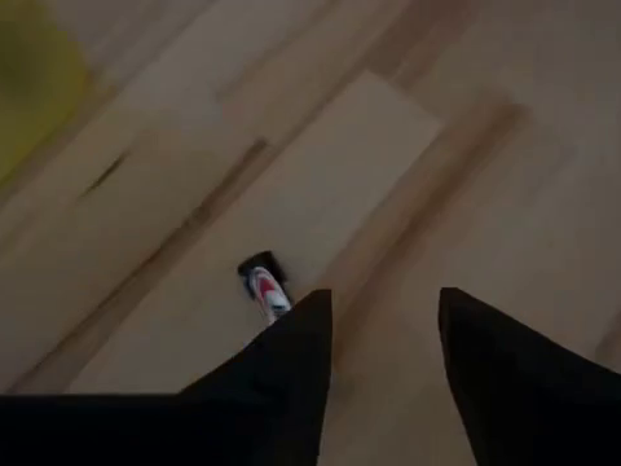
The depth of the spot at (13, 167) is 18.2 cm.
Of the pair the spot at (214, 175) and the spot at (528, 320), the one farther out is the spot at (214, 175).
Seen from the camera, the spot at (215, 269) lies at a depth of 16.4 cm.
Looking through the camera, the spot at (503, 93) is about 17.0 cm away.
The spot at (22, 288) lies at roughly 16.9 cm from the camera.
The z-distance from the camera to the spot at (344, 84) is 17.7 cm.
